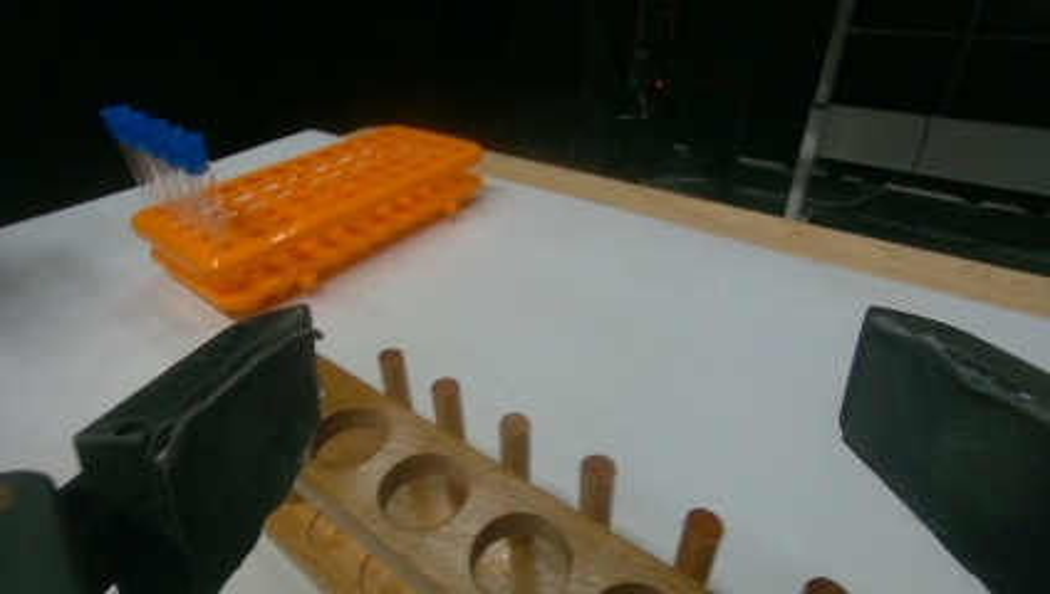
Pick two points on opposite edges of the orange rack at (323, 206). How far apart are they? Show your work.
Physical size: about 24.2 cm
Edges: (169, 271), (479, 160)
Apparent size = sqrt((479 - 169)^2 + (271 - 160)^2) = 329 px
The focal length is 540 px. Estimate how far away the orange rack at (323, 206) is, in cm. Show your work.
Depth = focal length * physical size / apparent size = 540 * 24.2 / 329 = 39.7 cm
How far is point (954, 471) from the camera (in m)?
0.067
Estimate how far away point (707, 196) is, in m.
1.911
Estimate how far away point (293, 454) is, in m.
0.079
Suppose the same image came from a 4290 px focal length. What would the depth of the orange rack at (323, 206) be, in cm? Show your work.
Depth = focal length * physical size / apparent size = 4290 * 24.2 / 329 = 315.6 cm
